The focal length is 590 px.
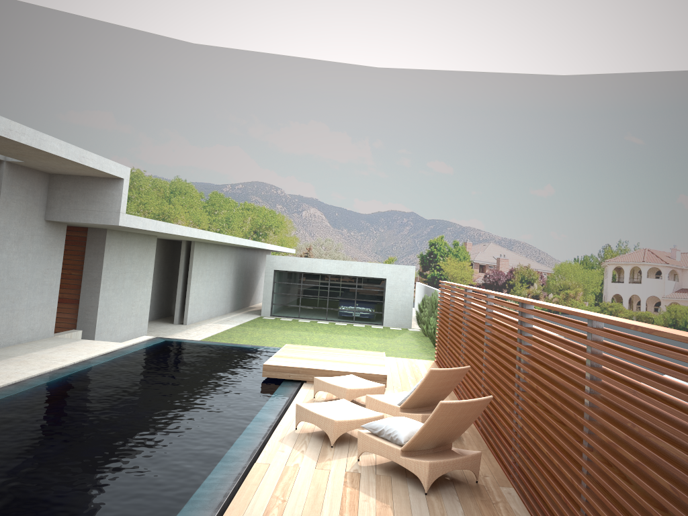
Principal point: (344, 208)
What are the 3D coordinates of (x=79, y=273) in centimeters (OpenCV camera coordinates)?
(-646, 159, 1451)

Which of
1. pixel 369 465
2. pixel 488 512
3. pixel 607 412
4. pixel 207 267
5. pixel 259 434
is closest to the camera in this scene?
pixel 607 412

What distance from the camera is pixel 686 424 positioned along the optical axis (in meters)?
2.82

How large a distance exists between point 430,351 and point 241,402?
472 inches

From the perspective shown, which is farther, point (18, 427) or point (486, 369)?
point (486, 369)

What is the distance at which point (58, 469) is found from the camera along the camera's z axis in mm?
5136

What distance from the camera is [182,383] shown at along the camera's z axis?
8.87m

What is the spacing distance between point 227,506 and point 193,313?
57.8 ft

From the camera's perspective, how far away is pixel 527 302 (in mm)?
5471

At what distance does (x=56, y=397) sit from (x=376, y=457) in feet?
13.8

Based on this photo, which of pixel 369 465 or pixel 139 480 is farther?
pixel 369 465

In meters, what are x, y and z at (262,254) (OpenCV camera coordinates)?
(-4.68, 2.65, 34.05)

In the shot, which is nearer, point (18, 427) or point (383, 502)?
point (383, 502)

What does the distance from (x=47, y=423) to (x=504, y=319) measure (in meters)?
5.05

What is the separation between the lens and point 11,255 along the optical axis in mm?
10625

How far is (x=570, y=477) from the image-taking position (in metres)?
4.04

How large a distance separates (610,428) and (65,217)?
1078 cm

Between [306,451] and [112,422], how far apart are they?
7.40ft

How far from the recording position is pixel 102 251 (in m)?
14.3

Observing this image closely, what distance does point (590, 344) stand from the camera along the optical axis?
3.85 metres

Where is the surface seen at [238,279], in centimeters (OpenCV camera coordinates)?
(-507, 344, 2846)

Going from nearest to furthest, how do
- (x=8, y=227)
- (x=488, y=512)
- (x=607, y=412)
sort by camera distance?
(x=607, y=412)
(x=488, y=512)
(x=8, y=227)

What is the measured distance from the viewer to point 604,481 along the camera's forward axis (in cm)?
348
